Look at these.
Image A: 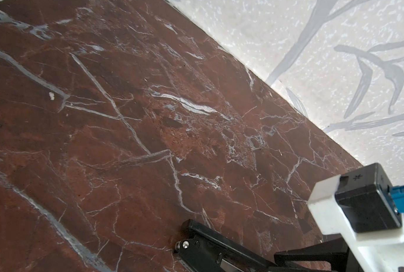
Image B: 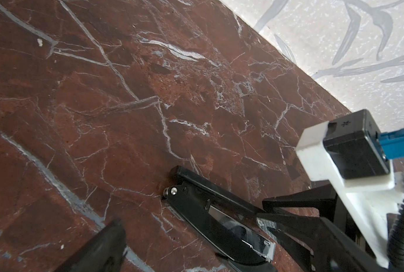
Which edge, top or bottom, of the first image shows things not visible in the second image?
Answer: top
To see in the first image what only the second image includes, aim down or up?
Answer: down
